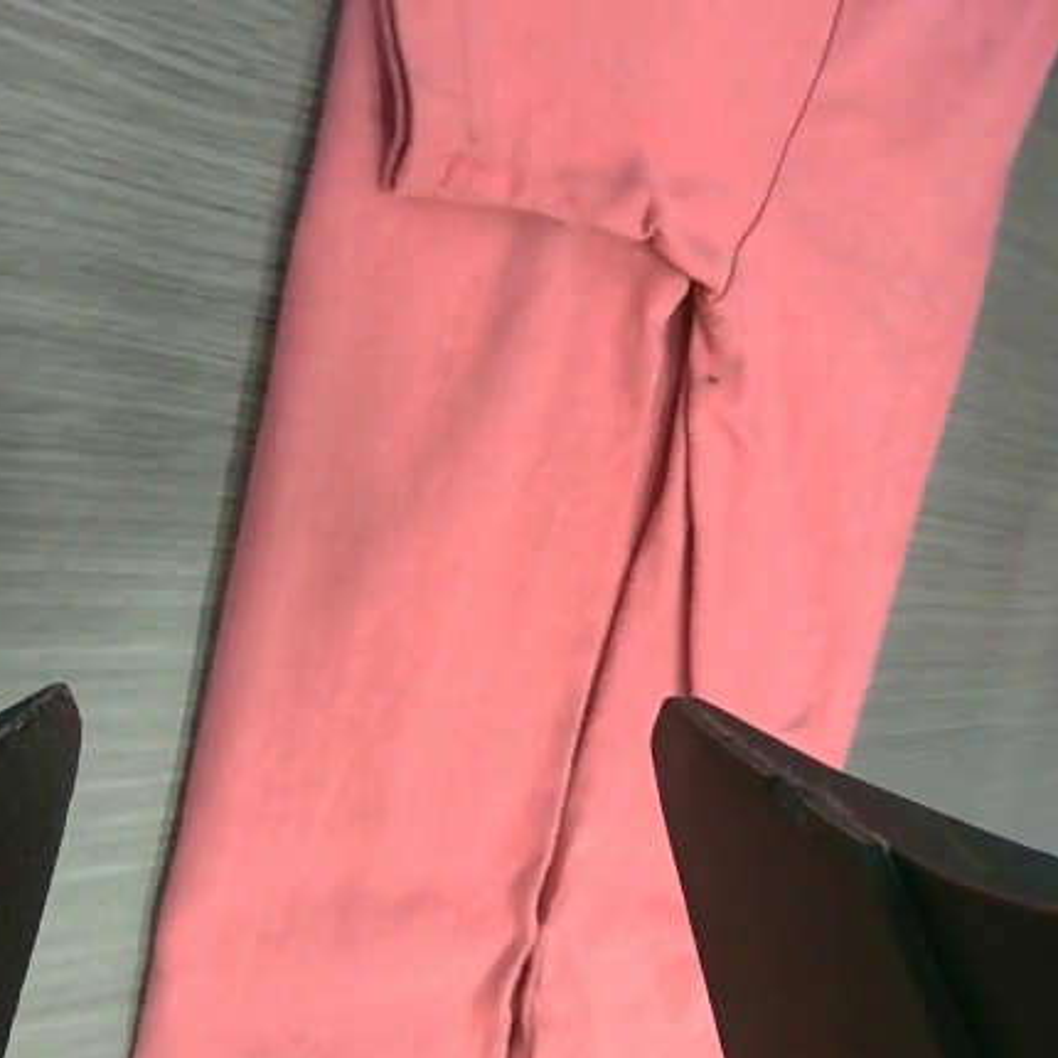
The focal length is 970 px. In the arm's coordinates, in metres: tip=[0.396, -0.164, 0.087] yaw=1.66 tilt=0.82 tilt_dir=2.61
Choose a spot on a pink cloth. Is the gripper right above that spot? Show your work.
Pink cloth: pixel (643, 259)
Where the gripper would land: (202, 614)
Gap right in the image ≈ 0.122 m
Gap up in the image ≈ 0.078 m
Image right, in the arm's axes = (cos(yaw), sin(yaw)) = (cos(1.66), sin(1.66)) = (-0.089, 0.996)
Image up, in the arm's axes = (-sin(yaw), cos(yaw)) = (-0.996, -0.089)
Move = gap right × image right + gap up × image up = 0.122 × (-0.089, 0.996) + 0.078 × (-0.996, -0.089) = (-0.089, 0.115) m
Goal = tip + move = (0.396, -0.164) + (-0.089, 0.115) = (0.307, -0.049) m
Distance to move = √((-0.089)² + 0.115²) = 0.145 m
Lined up (within 0.02 m)? 0.145 ≥ 0.02, so no
